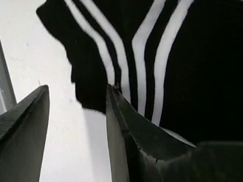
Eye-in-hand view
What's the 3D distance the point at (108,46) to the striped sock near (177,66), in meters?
0.037 meters.
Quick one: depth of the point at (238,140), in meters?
0.141 meters.
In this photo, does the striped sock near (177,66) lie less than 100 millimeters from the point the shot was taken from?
Nope.
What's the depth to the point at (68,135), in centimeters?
21.4 centimeters.
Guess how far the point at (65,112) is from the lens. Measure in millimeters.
203 millimeters.
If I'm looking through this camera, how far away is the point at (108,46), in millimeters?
152 millimeters.
